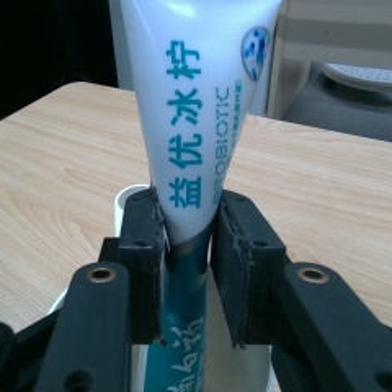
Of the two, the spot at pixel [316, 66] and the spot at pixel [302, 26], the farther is the spot at pixel [316, 66].
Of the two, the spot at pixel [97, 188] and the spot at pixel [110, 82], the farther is the spot at pixel [110, 82].
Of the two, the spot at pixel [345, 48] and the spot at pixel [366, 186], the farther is the spot at pixel [345, 48].
